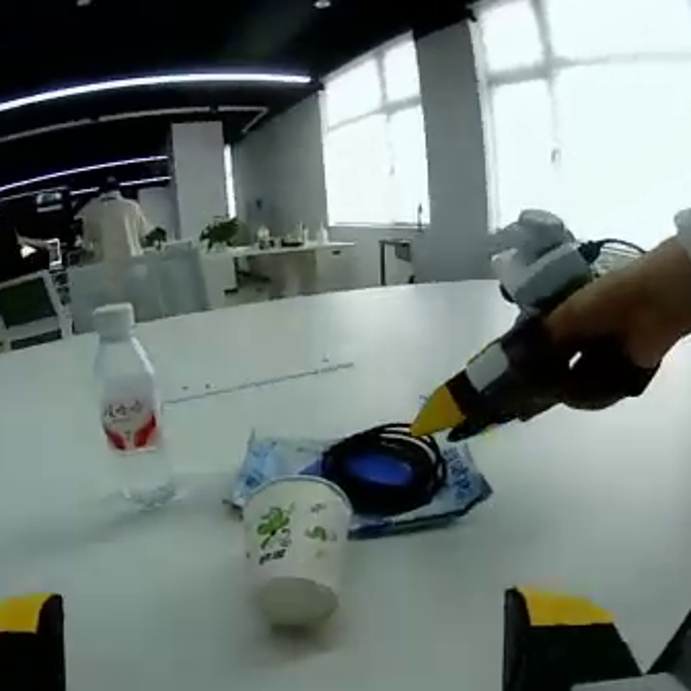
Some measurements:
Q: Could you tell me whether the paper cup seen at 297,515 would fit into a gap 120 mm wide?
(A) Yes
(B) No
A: A
